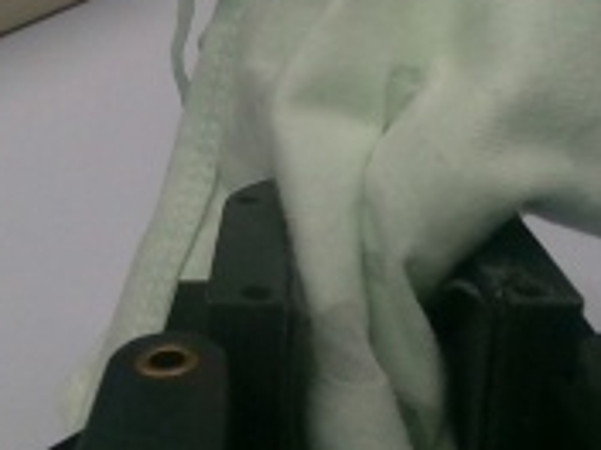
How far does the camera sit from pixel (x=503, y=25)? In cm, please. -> I'd say 8.3 cm.
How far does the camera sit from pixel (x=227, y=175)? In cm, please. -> I'd say 11.4 cm.
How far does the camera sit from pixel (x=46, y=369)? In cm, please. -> I'd say 21.6 cm.
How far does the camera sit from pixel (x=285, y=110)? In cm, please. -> I'd say 9.1 cm.
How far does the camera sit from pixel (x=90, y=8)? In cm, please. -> I'd say 40.4 cm.
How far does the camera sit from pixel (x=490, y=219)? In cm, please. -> I'd say 8.2 cm.
